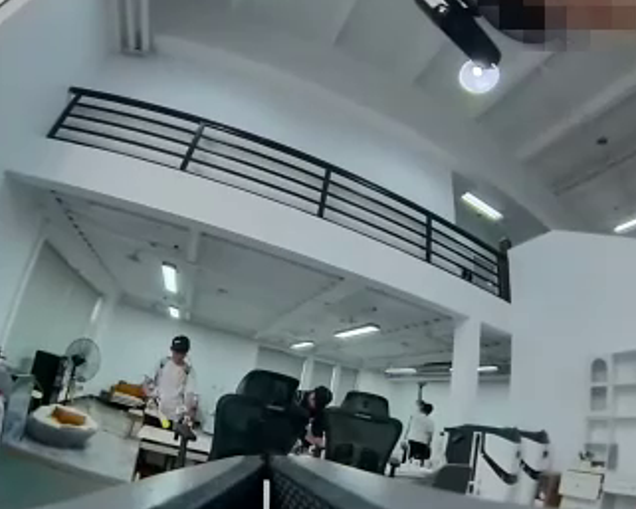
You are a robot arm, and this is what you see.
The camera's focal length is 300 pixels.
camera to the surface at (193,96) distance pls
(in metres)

3.31 m.

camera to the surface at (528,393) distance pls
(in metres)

3.18 m.

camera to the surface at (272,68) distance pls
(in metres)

3.71 m.

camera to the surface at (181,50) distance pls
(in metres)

3.44 m.

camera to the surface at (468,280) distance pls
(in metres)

4.20 m.

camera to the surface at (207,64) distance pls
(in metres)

3.62 m.

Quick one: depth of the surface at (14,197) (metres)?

2.10 m.

